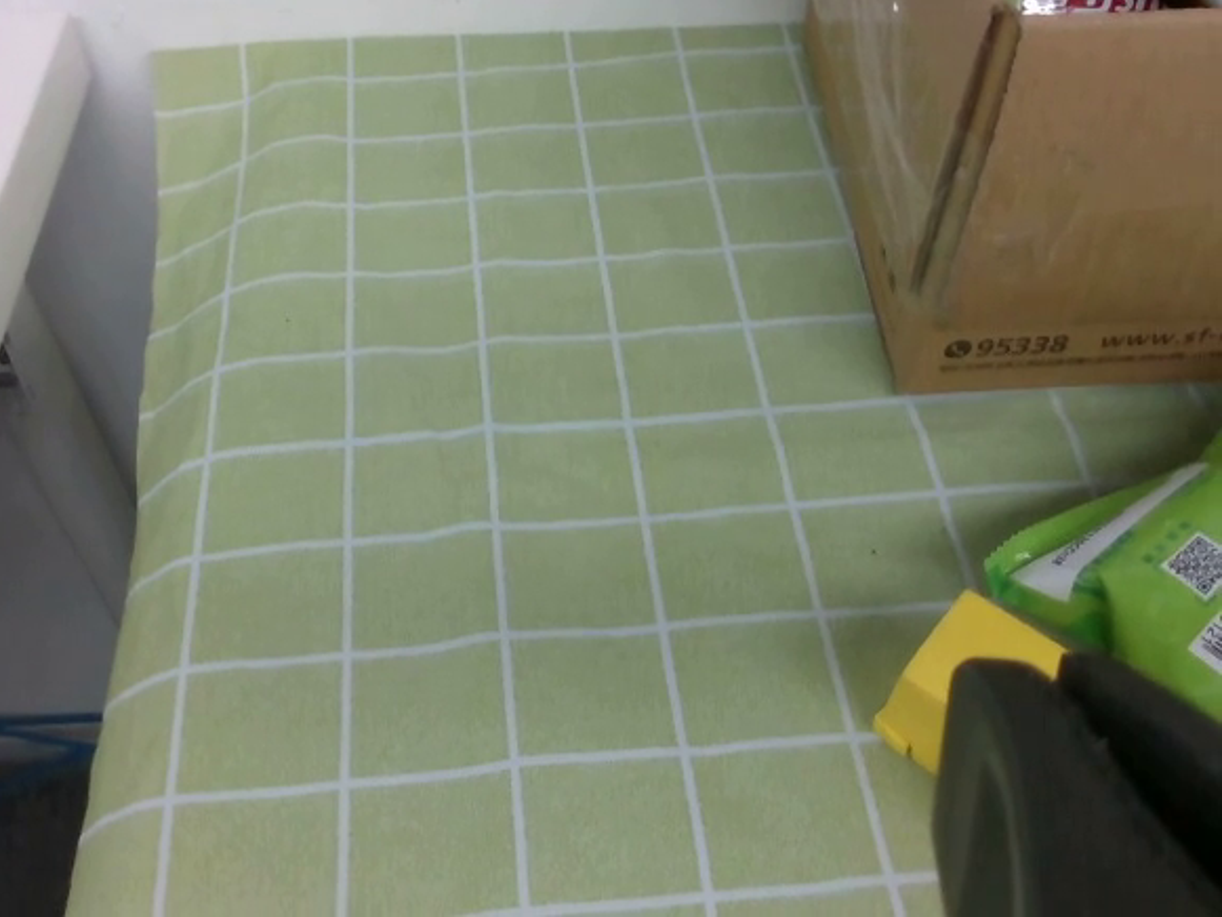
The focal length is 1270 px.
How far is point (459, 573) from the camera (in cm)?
41.2
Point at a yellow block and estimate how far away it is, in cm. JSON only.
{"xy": [962, 634], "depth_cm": 35.4}
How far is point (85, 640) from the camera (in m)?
1.02
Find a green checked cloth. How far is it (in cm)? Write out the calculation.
Pixel: (510, 436)
Opposite edges: (137, 471), (1157, 471)
Size in pixels = 1157 - 137 = 1020 px
Physical size ≈ 35.8 cm
Depth = focal length × physical size / size in pixels = 1270 × 35.8 / 1020 = 44.6 cm
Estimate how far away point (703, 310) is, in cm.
48.8
